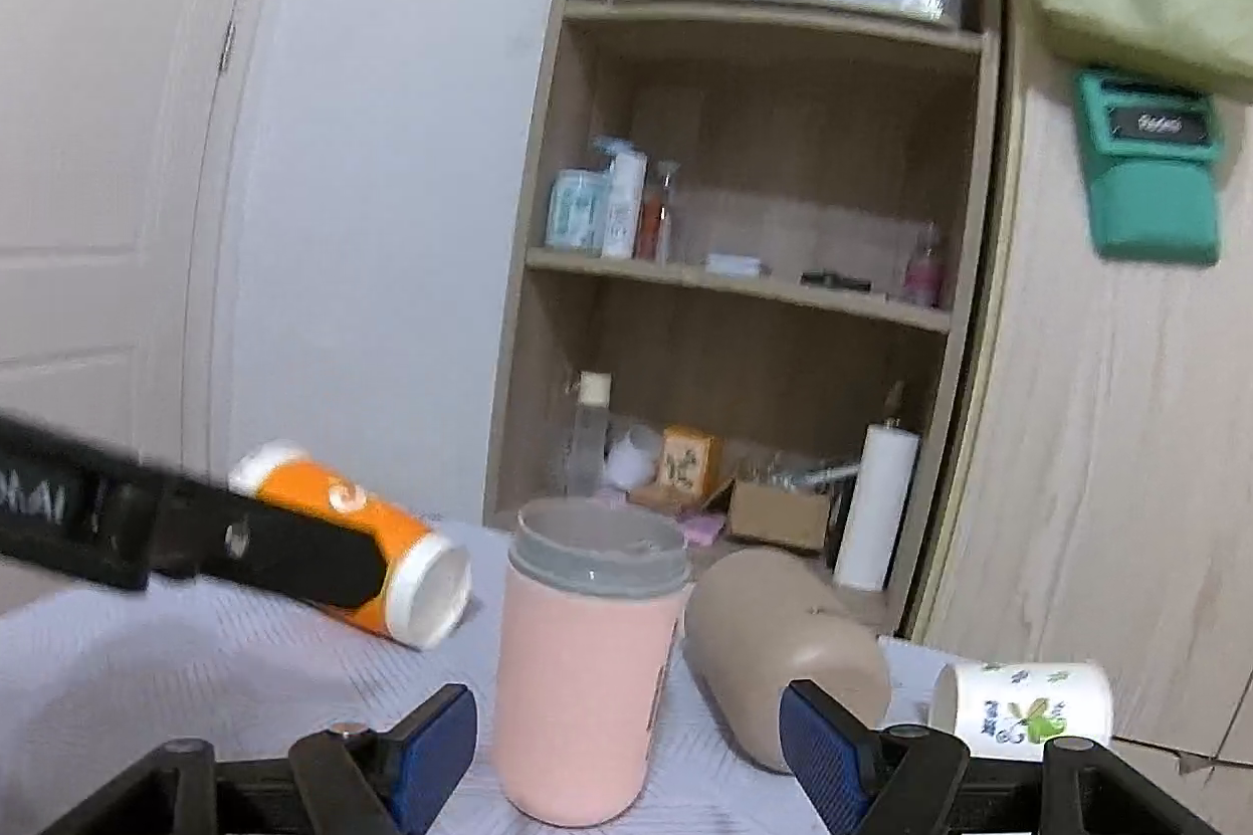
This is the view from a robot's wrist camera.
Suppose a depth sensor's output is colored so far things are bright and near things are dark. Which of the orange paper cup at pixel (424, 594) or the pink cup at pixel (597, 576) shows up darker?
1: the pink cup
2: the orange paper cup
1: the pink cup
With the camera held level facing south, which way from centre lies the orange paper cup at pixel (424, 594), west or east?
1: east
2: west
1: east
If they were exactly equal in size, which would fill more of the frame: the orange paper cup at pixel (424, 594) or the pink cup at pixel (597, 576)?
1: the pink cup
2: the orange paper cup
1: the pink cup
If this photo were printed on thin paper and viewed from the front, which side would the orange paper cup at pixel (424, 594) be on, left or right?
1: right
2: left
2: left
